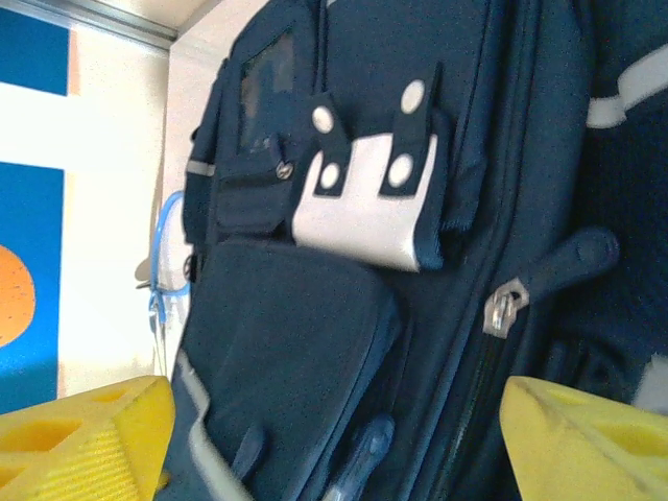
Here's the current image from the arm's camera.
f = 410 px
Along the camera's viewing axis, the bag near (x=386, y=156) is 17.1 cm out.
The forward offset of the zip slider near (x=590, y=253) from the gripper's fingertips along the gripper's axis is 3.3 cm.
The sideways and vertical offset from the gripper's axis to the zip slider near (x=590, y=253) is 7.0 cm right and 2.1 cm up.
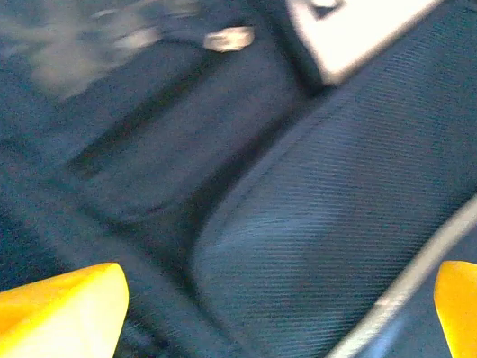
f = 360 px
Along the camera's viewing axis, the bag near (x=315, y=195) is 17.1 cm out.
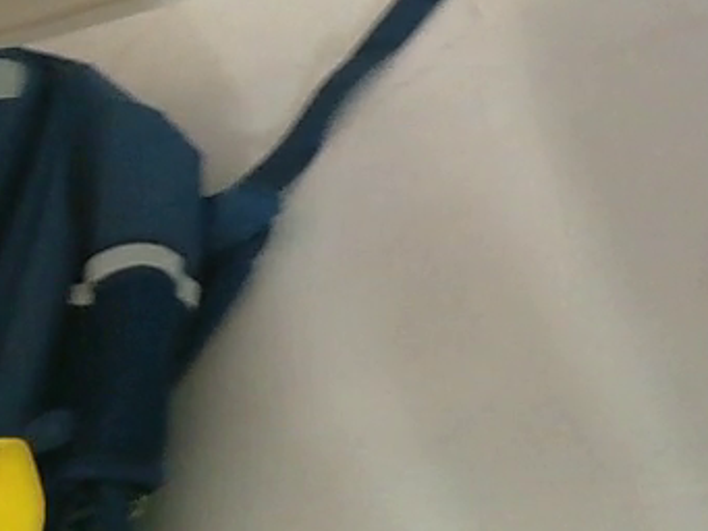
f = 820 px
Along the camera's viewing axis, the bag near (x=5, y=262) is 32.4 cm out.
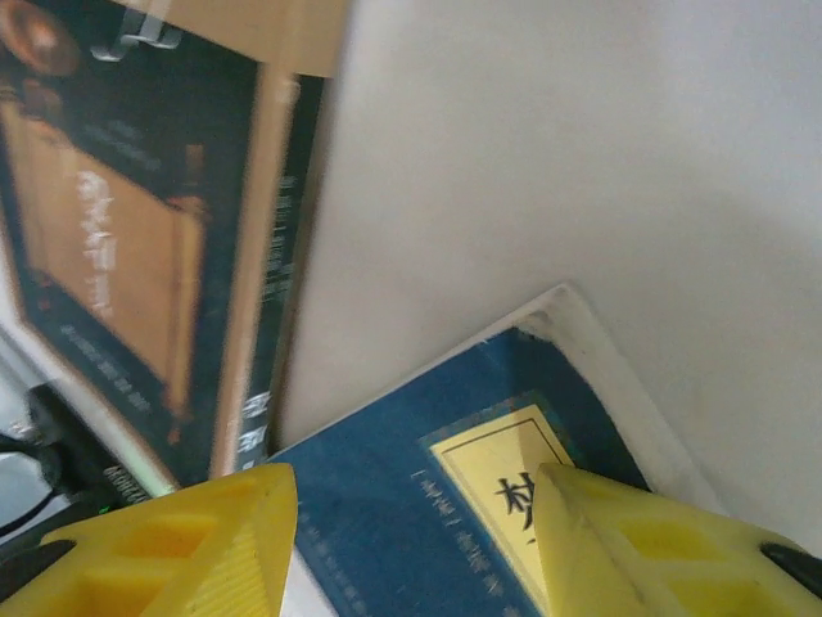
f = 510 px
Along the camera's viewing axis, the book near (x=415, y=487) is 12.3 cm out.
